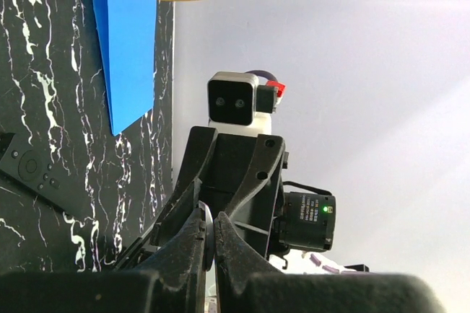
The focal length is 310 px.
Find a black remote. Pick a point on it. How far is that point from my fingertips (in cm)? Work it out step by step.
Where the fingertips would meet: at (209, 213), depth ≈ 14.9 cm
Black remote: at (16, 160), depth ≈ 29.7 cm
Ahead = object depth − fingertip depth = 29.7 − 14.9 = 14.8 cm
Right of the fingertips ≈ -18.8 cm
Down from the fingertips ≈ -3.3 cm
Total distance = √(ahead² + right² + down²) = √(14.8² + (-18.8)² + (-3.3)²) = 24.2 cm
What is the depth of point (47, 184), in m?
0.343
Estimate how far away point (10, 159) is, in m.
0.291
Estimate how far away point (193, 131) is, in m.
0.264
